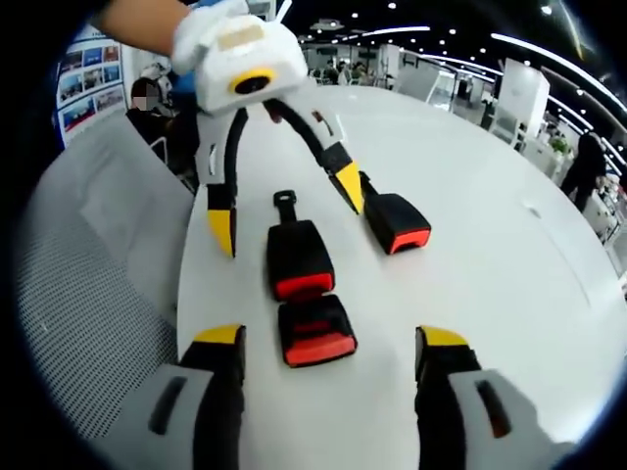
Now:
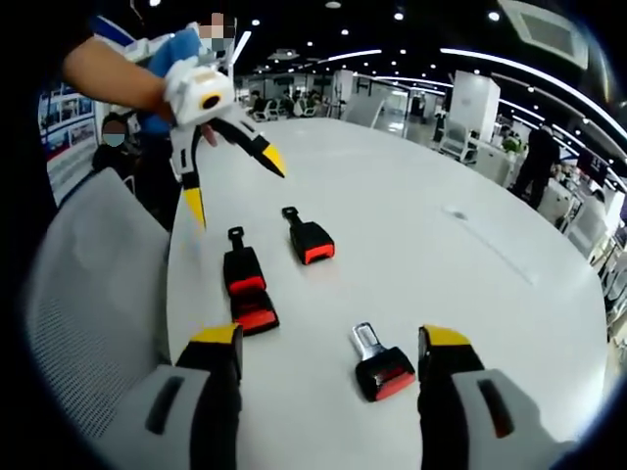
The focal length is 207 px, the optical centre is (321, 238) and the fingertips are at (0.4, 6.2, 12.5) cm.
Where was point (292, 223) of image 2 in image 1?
[366, 193]
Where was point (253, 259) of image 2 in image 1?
[315, 241]
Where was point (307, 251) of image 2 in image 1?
[396, 236]
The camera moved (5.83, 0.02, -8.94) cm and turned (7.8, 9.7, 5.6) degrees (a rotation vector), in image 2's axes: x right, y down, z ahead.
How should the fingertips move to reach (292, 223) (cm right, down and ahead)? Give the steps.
In image 1: (366, 193)
Lens distortion: small
Without the rotation = (366, 193) rotated by (-7.8, -9.7, -5.6) degrees = (327, 220)
Parallax in x = 327 - 292 = 35 px
Pixels from centre = 327 - 321 = 6 px
Depth = (focal length · move right - pixels from centre · move ahead) / parallax = (207 · 5.83 - 6 · (-8.94)) / 35 = (1206.81 - (-53.64)) / 35 = 1260.45 / 35 = 36.0 cm
Right of the camera = (x - centre x) · depth / focal length = (292 - 321) · 36.0 / 207 = -5.0 cm
Down from the camera = (y - centre y) · depth / focal length = (223 - 238) · 36.0 / 207 = -2.6 cm
Offset = (right, down, depth) - fingertips = (-5.0, -2.6, 36.0) - (0.4, 6.2, 12.5) = (-5.4, -8.8, 23.5) cm
Between the fingers? no
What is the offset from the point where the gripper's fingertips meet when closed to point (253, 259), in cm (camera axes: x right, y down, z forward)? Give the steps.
In image 1: (315, 241)
Lens distortion: too large to triangulate
Depth ≈ 26.3 cm
Right of the camera ≈ -9.0 cm
Down from the camera ≈ 2.9 cm
Offset = (right, down, depth) - fingertips = (-9.0, 2.9, 26.3) - (0.4, 6.2, 12.5) = (-9.4, -3.3, 13.8) cm
Between the fingers? no
